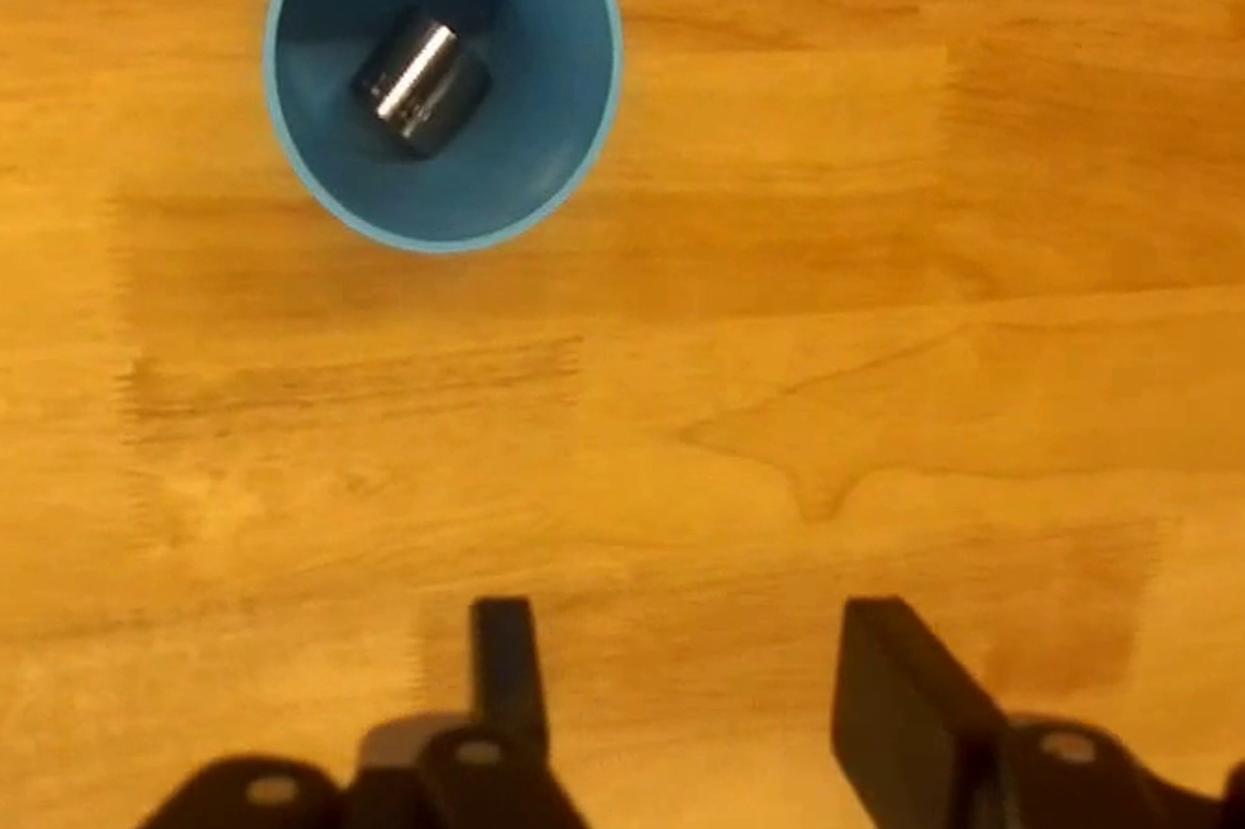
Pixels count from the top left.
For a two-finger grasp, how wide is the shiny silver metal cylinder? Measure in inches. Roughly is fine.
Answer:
1
